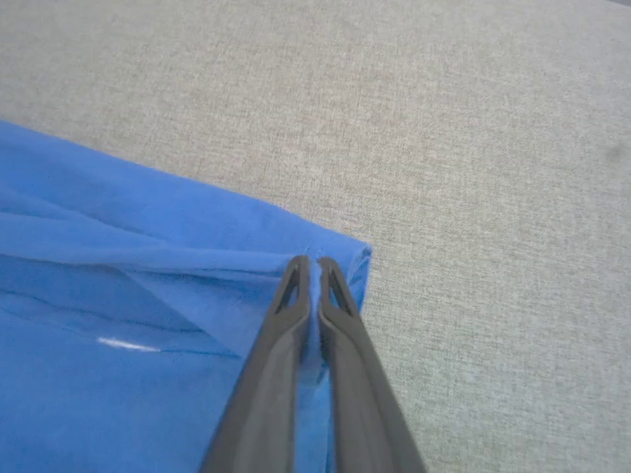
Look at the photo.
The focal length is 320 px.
- farther object (the point at (399, 295) | the point at (256, 120)): The point at (256, 120).
- the point at (394, 84) or the point at (8, 396) in front: The point at (8, 396).
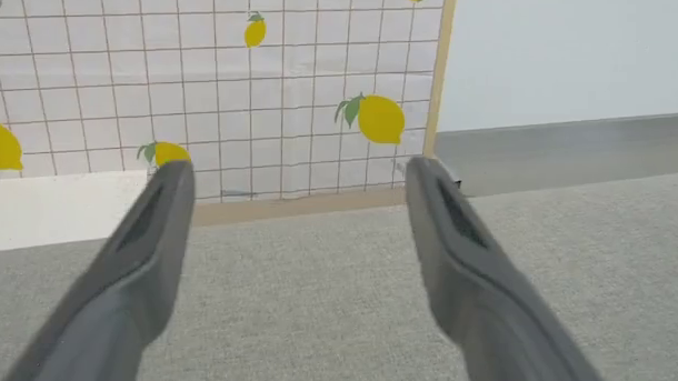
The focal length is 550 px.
- farther object (the point at (486, 164) | the point at (8, 223)): The point at (486, 164).
- the point at (656, 363) or the point at (199, 117) in front: The point at (656, 363).
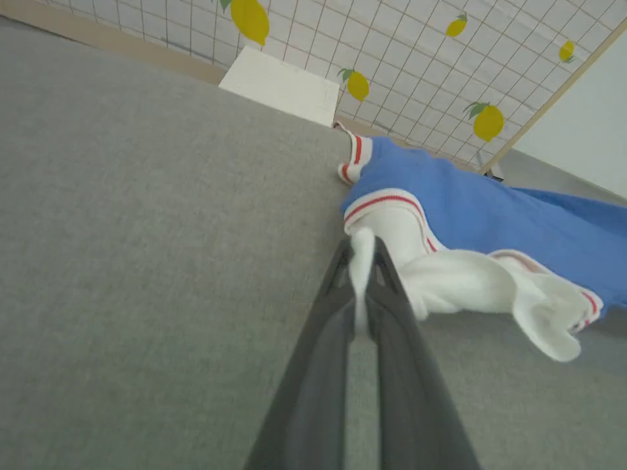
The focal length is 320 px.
- farther object (the garment at (521, 221) | the point at (78, 169)): The garment at (521, 221).
- the point at (155, 70) or the point at (540, 399) in front: The point at (540, 399).
